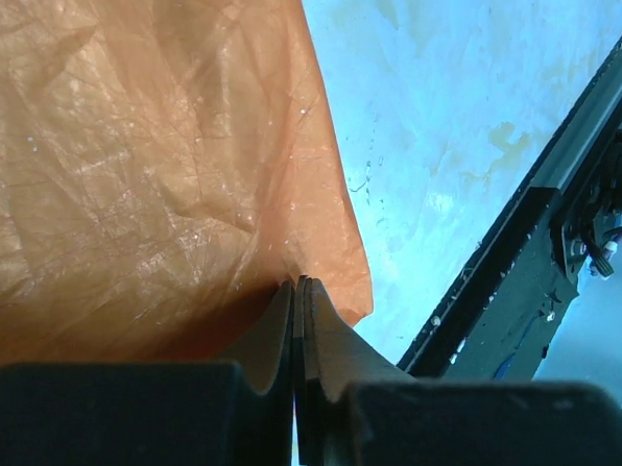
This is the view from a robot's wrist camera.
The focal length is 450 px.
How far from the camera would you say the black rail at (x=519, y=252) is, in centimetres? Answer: About 28.7 centimetres
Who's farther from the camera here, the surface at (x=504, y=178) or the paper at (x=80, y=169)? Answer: The surface at (x=504, y=178)
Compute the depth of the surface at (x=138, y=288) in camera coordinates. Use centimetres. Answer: About 11.4 centimetres
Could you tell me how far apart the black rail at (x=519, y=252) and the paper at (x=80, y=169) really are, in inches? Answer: About 10.4 inches
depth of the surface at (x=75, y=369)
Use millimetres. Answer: About 34 millimetres
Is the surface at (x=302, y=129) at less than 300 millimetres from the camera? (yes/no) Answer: Yes
